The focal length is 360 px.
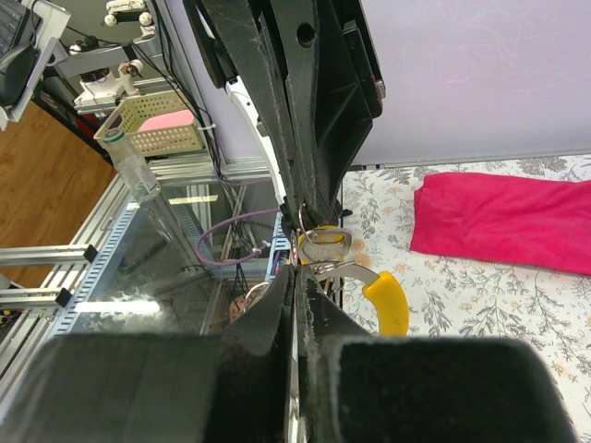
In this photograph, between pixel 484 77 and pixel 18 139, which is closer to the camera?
pixel 484 77

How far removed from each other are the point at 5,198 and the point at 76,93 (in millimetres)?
537

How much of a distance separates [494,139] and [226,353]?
2.912 feet

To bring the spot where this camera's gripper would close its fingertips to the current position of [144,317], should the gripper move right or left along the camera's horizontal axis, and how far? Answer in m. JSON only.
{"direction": "left", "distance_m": 0.264}

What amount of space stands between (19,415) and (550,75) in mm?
868

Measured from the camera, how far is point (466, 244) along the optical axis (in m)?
0.59

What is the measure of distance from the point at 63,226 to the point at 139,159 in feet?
4.25

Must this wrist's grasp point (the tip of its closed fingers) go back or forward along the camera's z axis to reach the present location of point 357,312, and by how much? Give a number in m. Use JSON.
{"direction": "forward", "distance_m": 0.407}

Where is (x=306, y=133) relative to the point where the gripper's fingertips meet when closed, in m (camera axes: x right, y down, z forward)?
(0.004, -0.058, 0.007)

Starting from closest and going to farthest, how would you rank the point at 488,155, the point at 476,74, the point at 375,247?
1. the point at 375,247
2. the point at 476,74
3. the point at 488,155

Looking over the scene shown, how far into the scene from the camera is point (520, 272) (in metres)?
0.56

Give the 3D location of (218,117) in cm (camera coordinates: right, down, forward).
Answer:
(-17.9, -24.1, 80.3)

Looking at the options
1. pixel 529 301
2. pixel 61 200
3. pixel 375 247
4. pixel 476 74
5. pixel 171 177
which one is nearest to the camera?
pixel 529 301

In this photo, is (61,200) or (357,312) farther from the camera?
(61,200)

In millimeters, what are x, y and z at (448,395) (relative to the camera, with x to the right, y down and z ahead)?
(13, 15, 31)

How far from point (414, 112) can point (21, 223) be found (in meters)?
1.68

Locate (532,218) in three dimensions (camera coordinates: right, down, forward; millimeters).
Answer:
(394, -12, 604)

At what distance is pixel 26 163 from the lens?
63.79 inches

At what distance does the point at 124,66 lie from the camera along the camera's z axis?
121.1 centimetres

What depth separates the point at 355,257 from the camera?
2.064 feet

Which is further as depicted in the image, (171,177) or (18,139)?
(18,139)

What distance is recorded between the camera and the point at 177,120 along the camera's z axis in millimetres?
951

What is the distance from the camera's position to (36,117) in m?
1.69

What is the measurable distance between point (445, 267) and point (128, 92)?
1.20m

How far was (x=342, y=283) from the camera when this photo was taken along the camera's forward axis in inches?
23.43

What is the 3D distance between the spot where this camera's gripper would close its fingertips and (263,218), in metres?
0.60

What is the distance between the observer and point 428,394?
0.03 m
